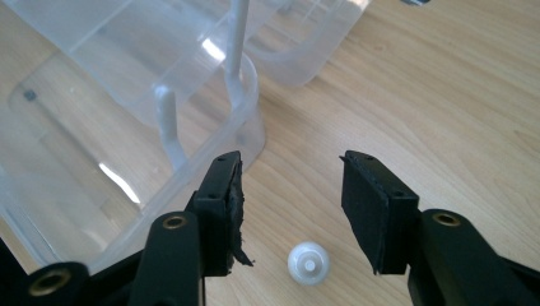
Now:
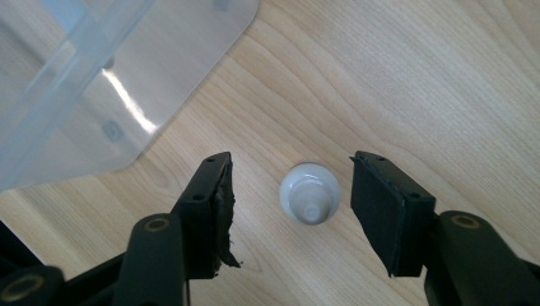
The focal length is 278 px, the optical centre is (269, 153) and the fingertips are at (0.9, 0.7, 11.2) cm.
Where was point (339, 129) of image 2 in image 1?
[325, 219]
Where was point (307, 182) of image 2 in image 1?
[306, 250]
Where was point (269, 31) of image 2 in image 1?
[273, 156]
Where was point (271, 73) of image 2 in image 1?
[276, 183]
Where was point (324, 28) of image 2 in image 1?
[308, 153]
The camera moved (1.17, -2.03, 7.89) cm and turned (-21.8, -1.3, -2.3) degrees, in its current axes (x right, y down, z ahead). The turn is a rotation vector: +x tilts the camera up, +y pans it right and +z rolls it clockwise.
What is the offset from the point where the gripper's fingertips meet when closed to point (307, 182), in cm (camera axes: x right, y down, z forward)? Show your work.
Same point in image 1: (306, 250)
Lens distortion: small
Corrected for the turn = (306, 250) rotated by (21.8, 1.3, 2.3) degrees = (309, 142)
Parallax in y = 142 - 182 = -40 px
Pixels from centre = 142 - 153 = -11 px
Depth = (focal length * move down - pixels from centre * move ahead) / parallax = (278 * (-2.03) - (-11) * 7.89) / (-40) = (-564.34 - (-86.79)) / (-40) = -477.55 / (-40) = 11.9 cm
Right of the camera = (x - centre x) * depth / focal length = (307 - 269) * 11.9 / 278 = 1.6 cm
Down from the camera = (y - centre y) * depth / focal length = (182 - 153) * 11.9 / 278 = 1.2 cm
From the fingertips = (right, down, depth) - fingertips = (1.6, 1.2, 11.9) - (0.9, 0.7, 11.2) = (0.7, 0.5, 0.7) cm
If I closed now, would that point be between the fingertips? yes
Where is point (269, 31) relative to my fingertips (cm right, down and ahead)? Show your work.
Same point in image 1: (273, 156)
Lens distortion: small
Corrected for the turn = (273, 156) rotated by (21.8, 1.3, 2.3) degrees = (282, 46)
Parallax in y = 46 - 31 = 15 px
Pixels from centre = 46 - 153 = -107 px
Depth = (focal length * move down - pixels from centre * move ahead) / parallax = (278 * (-2.03) - (-107) * 7.89) / 15 = (-564.34 - (-844.23)) / 15 = 279.89 / 15 = 18.7 cm
Right of the camera = (x - centre x) * depth / focal length = (269 - 269) * 18.7 / 278 = 0.0 cm
Down from the camera = (y - centre y) * depth / focal length = (31 - 153) * 18.7 / 278 = -8.2 cm
From the fingertips = (right, down, depth) - fingertips = (0.0, -8.2, 18.7) - (0.9, 0.7, 11.2) = (-0.9, -8.9, 7.5) cm
If I closed now, would that point be between the fingertips? no
